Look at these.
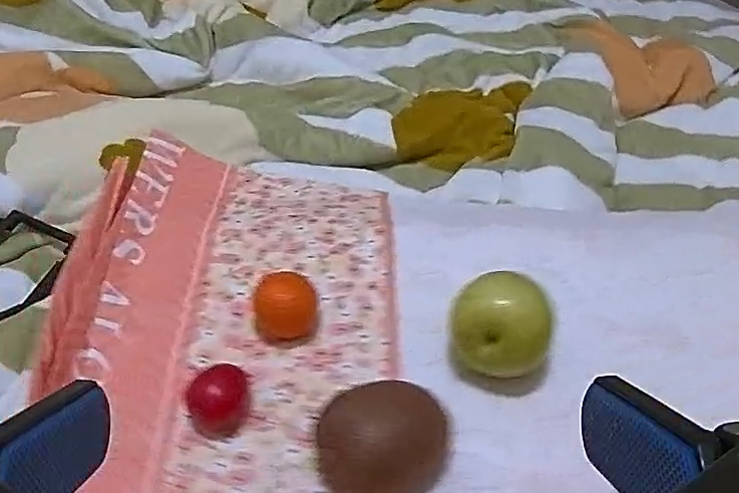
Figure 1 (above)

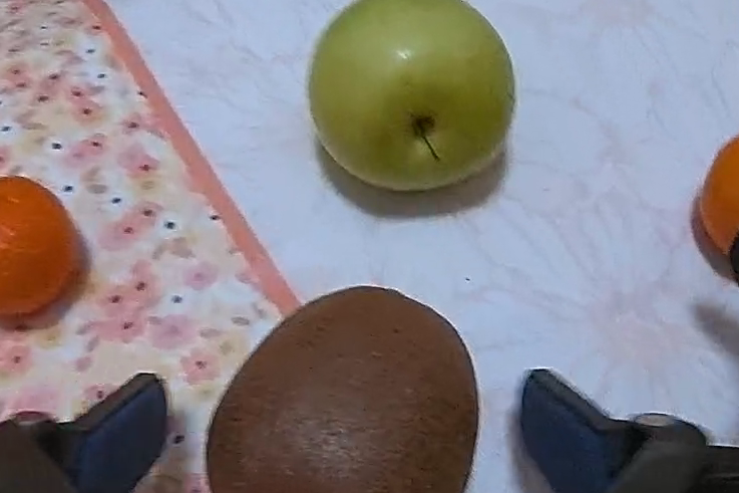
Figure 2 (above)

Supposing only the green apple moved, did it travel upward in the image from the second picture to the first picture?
No.
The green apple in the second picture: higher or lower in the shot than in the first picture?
Higher.
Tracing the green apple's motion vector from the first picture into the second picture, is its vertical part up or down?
Up.
